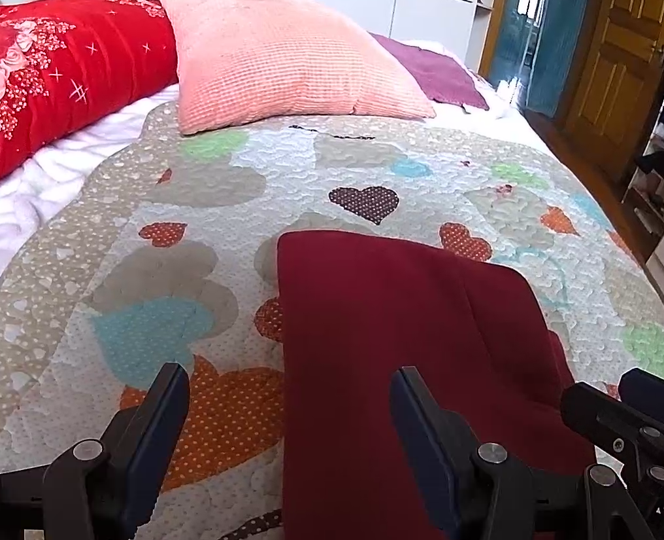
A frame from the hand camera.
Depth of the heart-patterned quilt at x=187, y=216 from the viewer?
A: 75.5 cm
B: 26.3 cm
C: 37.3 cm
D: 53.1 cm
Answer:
C
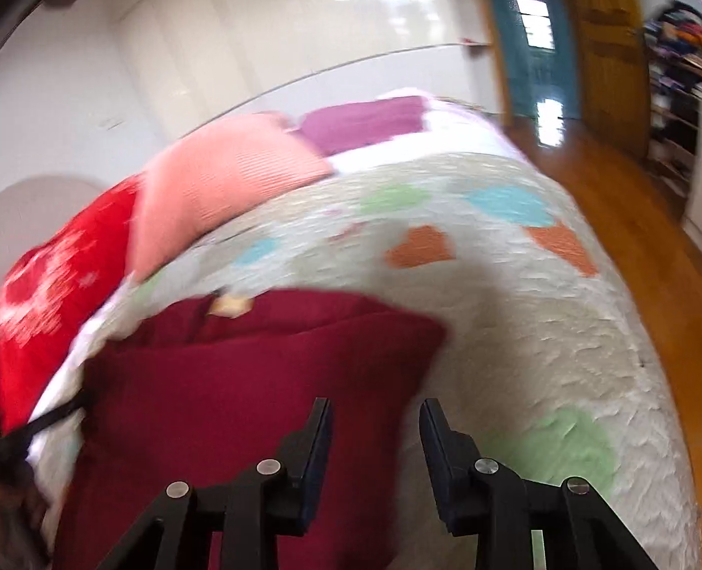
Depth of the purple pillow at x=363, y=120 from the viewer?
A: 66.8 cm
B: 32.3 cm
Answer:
A
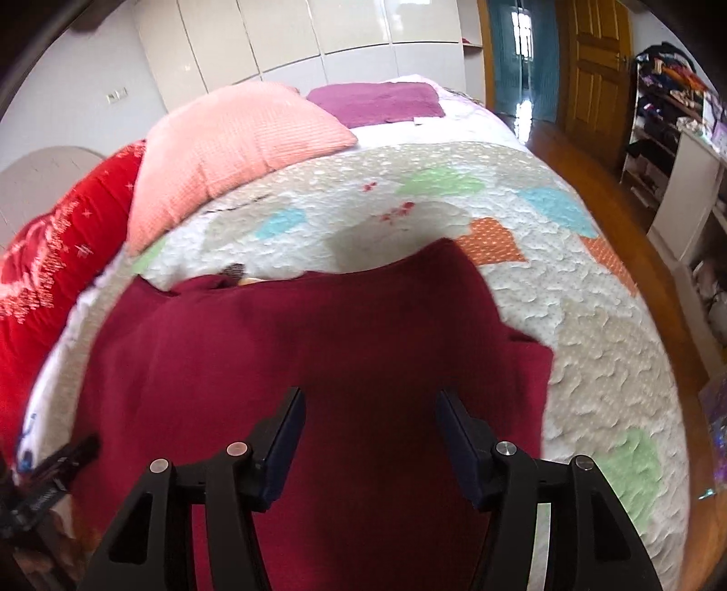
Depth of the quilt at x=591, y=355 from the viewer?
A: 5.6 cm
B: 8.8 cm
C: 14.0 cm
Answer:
C
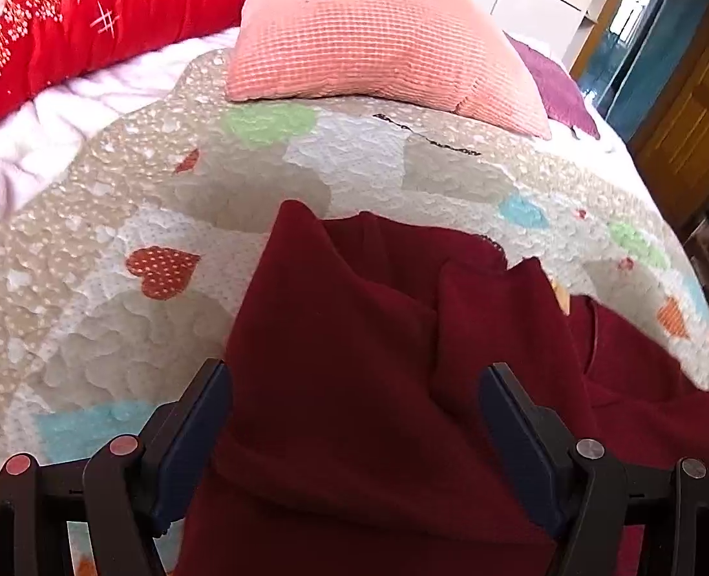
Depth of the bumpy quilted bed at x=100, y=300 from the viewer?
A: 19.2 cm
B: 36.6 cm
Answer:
A
